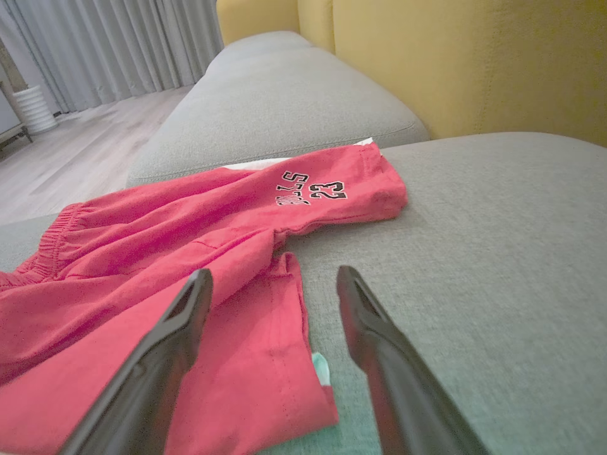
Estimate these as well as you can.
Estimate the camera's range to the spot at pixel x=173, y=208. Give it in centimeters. Around 24.2 cm.
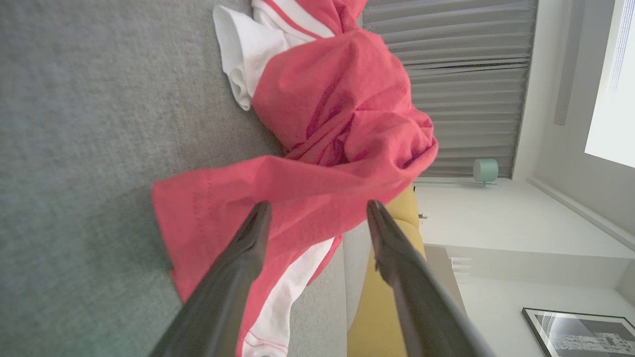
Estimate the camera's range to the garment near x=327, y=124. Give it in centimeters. Around 15.4 cm.
